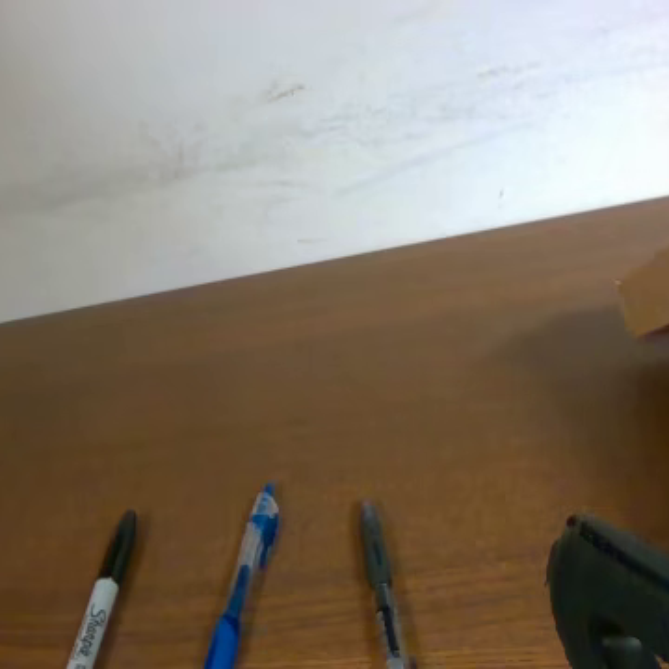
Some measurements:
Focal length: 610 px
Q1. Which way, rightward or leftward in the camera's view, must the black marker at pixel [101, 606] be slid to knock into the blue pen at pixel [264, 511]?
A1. rightward

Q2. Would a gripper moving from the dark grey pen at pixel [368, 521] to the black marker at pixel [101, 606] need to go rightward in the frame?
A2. no

